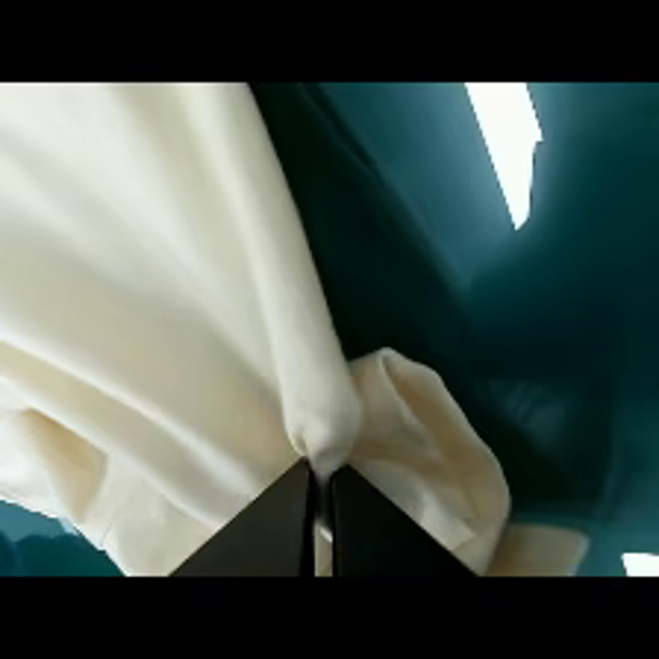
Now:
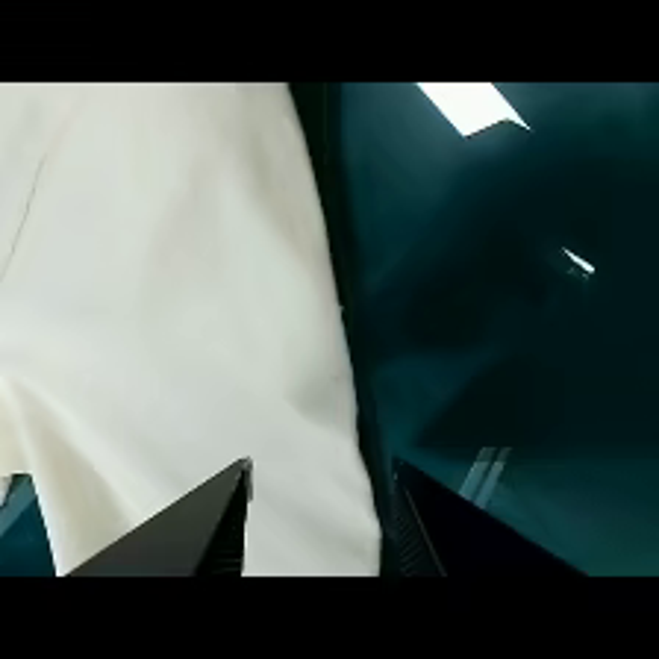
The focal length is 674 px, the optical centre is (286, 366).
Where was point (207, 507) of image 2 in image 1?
on the gripper
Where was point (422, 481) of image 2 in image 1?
on the gripper
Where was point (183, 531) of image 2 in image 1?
on the gripper
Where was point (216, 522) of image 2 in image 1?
on the gripper
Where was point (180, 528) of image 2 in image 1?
on the gripper
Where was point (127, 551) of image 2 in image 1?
on the gripper
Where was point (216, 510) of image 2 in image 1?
on the gripper
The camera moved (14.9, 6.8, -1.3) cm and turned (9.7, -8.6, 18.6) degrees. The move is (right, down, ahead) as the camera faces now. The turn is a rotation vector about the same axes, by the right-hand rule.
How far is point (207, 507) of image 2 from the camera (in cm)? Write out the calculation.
Same point in image 1: it moves with the camera, so can't triangulate
Depth by eye ≈ 15.9 cm
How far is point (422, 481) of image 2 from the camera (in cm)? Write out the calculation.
Same point in image 1: it moves with the camera, so can't triangulate
Depth by eye ≈ 17.3 cm
